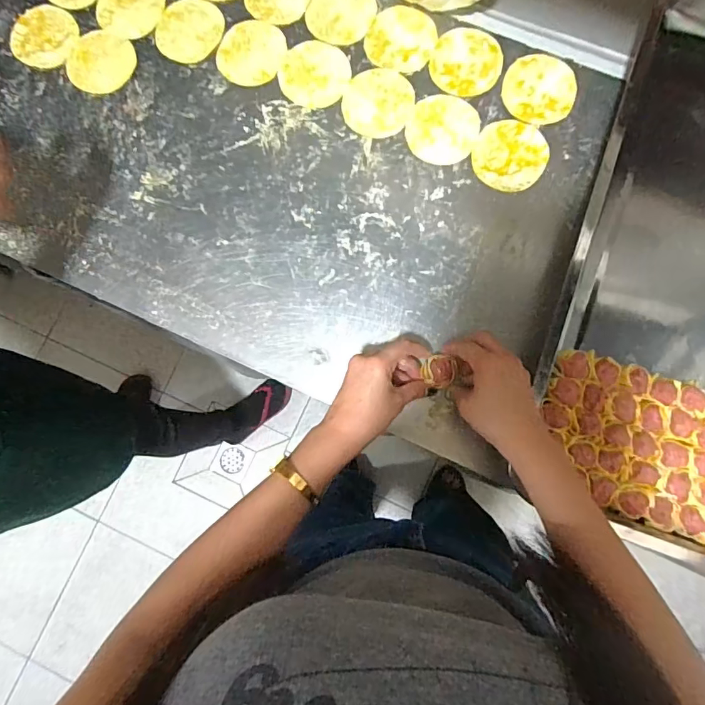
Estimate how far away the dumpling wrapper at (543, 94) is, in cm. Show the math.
Endpoints: (501, 90), (577, 89)
True size ≈ 8.9 cm
Size in the image = √((577 − 501)² + (90 − 89)²) = 76 px
Focal length ≈ 470 px
Depth = focal length × true size ÷ size in the image = 470 × 8.9 ÷ 76 = 55.0 cm
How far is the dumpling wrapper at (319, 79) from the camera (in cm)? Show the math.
Endpoints: (276, 75), (351, 75)
True size ≈ 9.0 cm
Size in the image = 351 − 276 = 75 px
Depth = focal length × true size ÷ size in the image = 470 × 9.0 ÷ 75 = 56.4 cm
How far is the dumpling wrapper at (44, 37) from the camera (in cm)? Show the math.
Endpoints: (9, 36), (79, 36)
True size ≈ 8.7 cm
Size in the image = 79 − 9 = 70 px
Depth = focal length × true size ÷ size in the image = 470 × 8.7 ÷ 70 = 58.4 cm
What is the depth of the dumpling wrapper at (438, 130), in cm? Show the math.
Endpoints: (404, 129), (480, 129)
True size ≈ 8.9 cm
Size in the image = 480 − 404 = 76 px
Depth = focal length × true size ÷ size in the image = 470 × 8.9 ÷ 76 = 55.0 cm
